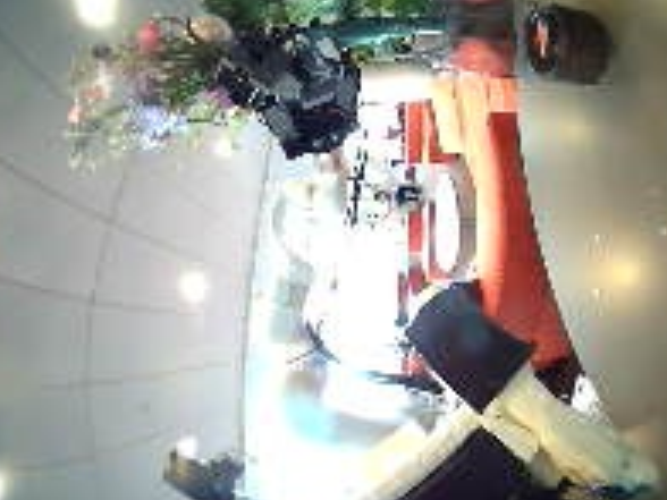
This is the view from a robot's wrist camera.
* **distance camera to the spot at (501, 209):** 0.84 m.
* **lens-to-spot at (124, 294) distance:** 1.54 m.
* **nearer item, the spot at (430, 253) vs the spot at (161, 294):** The spot at (161, 294).
